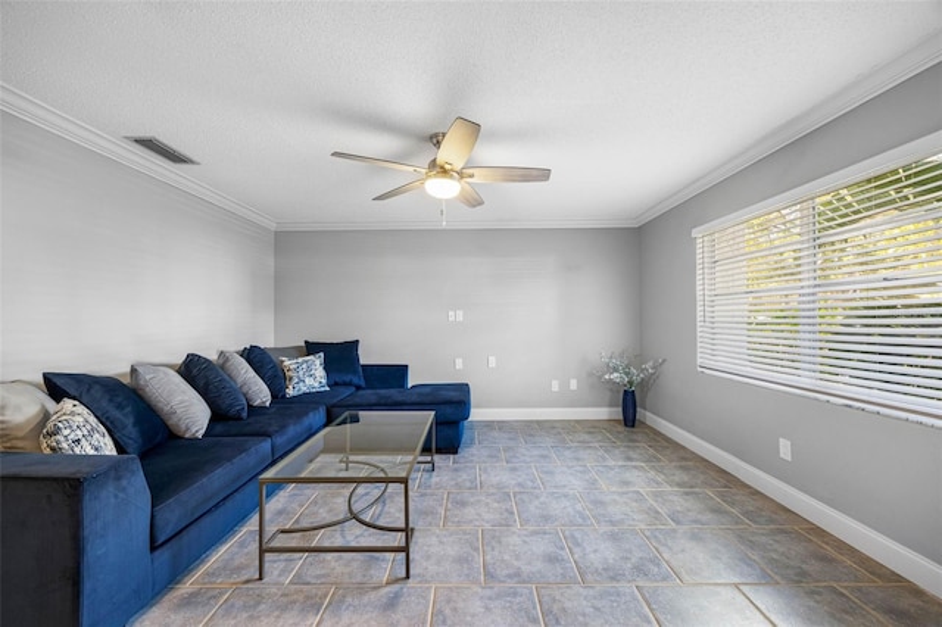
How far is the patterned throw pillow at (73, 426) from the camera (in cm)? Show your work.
Edge pixels: (39, 444), (115, 444)
Actual size ≈ 33.7 cm
Size in pixels = 115 − 39 = 76 px
Focal length ≈ 400 px
Depth = focal length × actual size / size in pixels = 400 × 33.7 / 76 = 177.4 cm
